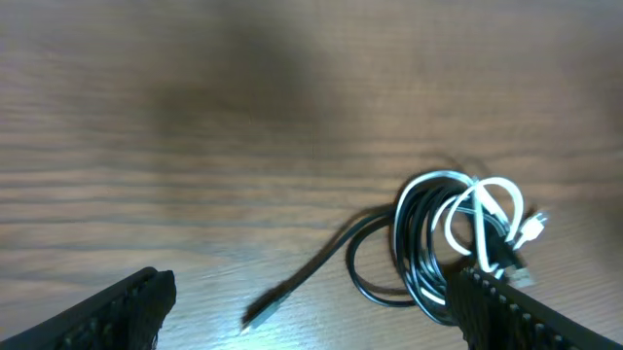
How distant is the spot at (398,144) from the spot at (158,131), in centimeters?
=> 17 centimeters.
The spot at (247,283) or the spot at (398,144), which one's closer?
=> The spot at (247,283).
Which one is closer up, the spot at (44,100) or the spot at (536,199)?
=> The spot at (44,100).
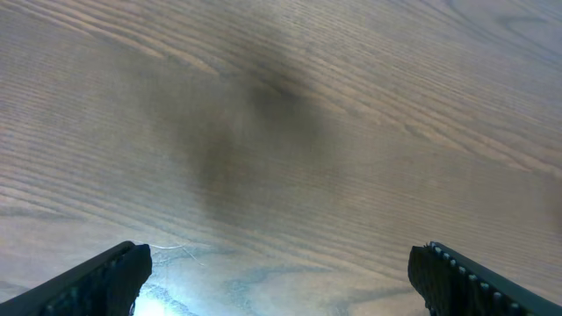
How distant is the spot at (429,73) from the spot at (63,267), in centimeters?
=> 48 centimeters.
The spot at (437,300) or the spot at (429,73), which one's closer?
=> The spot at (437,300).
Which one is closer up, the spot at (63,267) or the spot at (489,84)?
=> The spot at (63,267).
